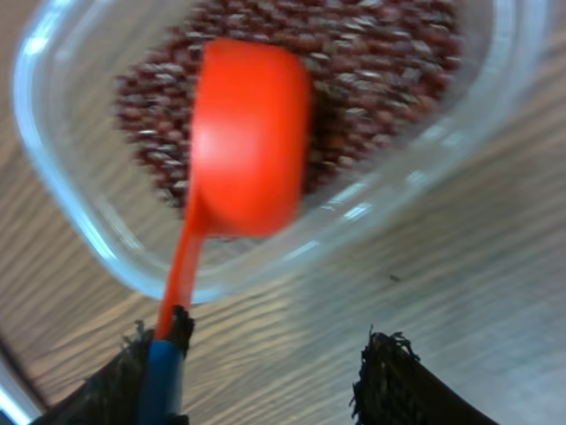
Input: How far from the point at 521,156 is the point at 252,313?
A) 11 in
B) 2 in
C) 6 in
D) 3 in
Output: C) 6 in
Input: Is the point at 372,312 further back in the scene than the point at 530,161?
A) Yes
B) No
Output: A) Yes
Input: More than 6 in between the camera and the point at 443,314?
A) Yes
B) No
Output: A) Yes
Input: What is the distance between the camera and the point at 252,313?
A) 4 in
B) 8 in
Output: B) 8 in
Input: What is the depth value of the point at 129,117?
A) 6 in
B) 14 in
C) 28 in
Output: A) 6 in
Input: Check whether the distance from the camera to the point at 255,20 is below 10 in.
A) No
B) Yes
Output: B) Yes
Input: what is distance of the point at 521,156 to the camera
A) 11 in
B) 4 in
C) 2 in
D) 6 in
Output: D) 6 in
